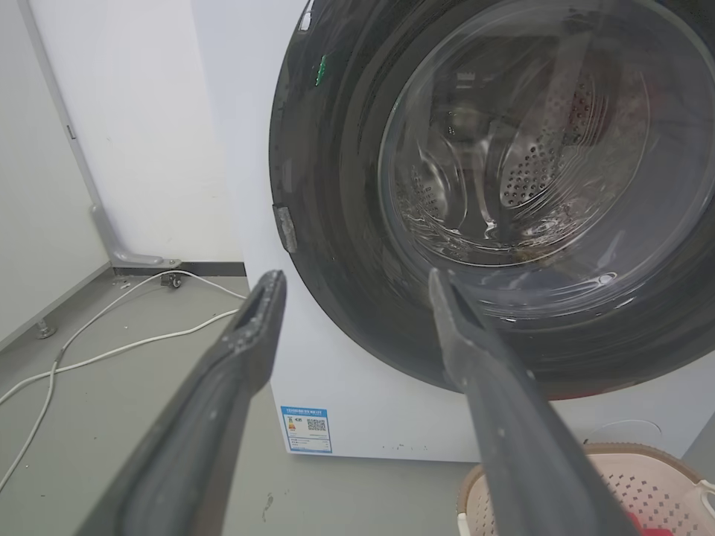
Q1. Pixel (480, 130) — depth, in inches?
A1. Estimated at 14.4 in.

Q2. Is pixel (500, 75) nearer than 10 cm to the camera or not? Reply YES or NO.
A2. NO

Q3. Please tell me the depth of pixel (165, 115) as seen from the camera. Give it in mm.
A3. Depth: 886 mm.

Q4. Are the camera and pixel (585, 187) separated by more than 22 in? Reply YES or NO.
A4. NO

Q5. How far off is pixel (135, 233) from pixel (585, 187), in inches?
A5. Estimated: 45.4 in.

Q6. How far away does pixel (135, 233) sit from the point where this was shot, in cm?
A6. It's 109.7 cm away.

